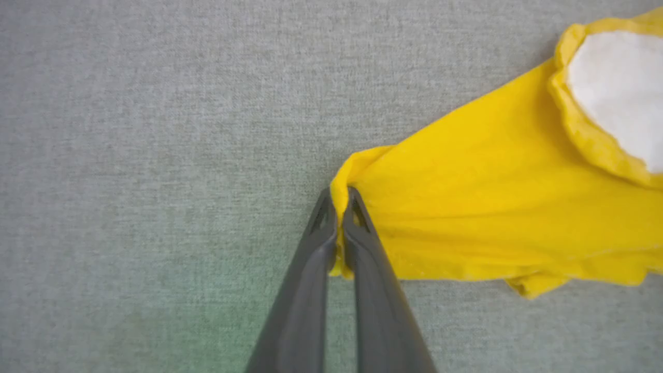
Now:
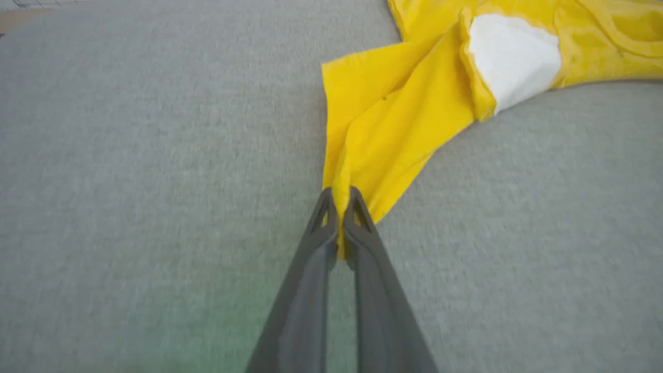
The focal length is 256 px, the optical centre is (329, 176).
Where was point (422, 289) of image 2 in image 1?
[440, 95]
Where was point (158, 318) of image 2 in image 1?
[163, 112]
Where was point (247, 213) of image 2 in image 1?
[250, 13]
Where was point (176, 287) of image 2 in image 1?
[179, 85]
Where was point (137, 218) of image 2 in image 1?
[134, 19]
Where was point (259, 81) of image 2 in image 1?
out of view
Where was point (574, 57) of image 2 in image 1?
out of view
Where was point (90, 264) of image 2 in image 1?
[91, 66]
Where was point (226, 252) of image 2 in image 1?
[229, 52]
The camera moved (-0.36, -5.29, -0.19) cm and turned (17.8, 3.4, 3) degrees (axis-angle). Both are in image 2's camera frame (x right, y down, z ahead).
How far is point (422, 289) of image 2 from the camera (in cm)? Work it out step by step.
In image 1: (440, 95)
Lens distortion: small
Without the rotation = (440, 95) rotated by (-17.8, -3.4, -3) degrees = (415, 173)
Shift in y = 173 − 289 = -116 px
Pixels from centre = 173 − 176 = -3 px
Depth = (focal length × move down − pixels from centre × move ahead) / shift = (256 × (-5.29) − (-3) × (-0.19)) / (-116) = (-1354.24 − 0.57) / (-116) = -1354.81 / (-116) = 11.7 cm
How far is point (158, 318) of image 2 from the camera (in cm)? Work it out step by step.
In image 1: (163, 112)
Lens distortion: small
Without the rotation = (163, 112) rotated by (-17.8, -3.4, -3) degrees = (144, 201)
Shift in y = 201 − 318 = -117 px
Pixels from centre = 201 − 176 = 25 px
Depth = (focal length × move down − pixels from centre × move ahead) / shift = (256 × (-5.29) − 25 × (-0.19)) / (-117) = (-1354.24 − (-4.75)) / (-117) = -1349.49 / (-117) = 11.5 cm
